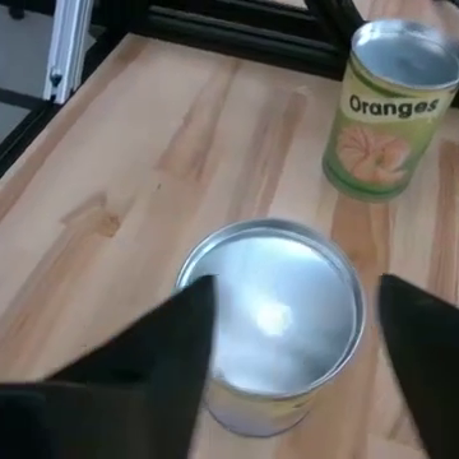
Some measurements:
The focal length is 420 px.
Ignoring the half of the frame that the silver lid at pixel (404,50) is in, which half remains to look at, right or left? Format: JSON -> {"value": "left"}
Suppose another picture is butted against this photo's left edge. Is the silver lid at pixel (404,50) nearer that shared border than the opposite edge? Format: JSON -> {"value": "no"}
